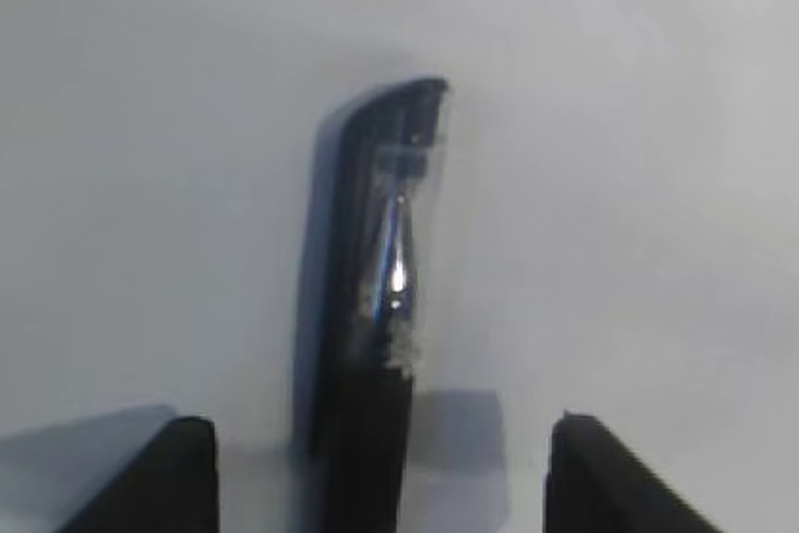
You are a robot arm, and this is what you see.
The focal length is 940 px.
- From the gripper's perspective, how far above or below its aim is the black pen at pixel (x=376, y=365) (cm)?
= 1.5 up
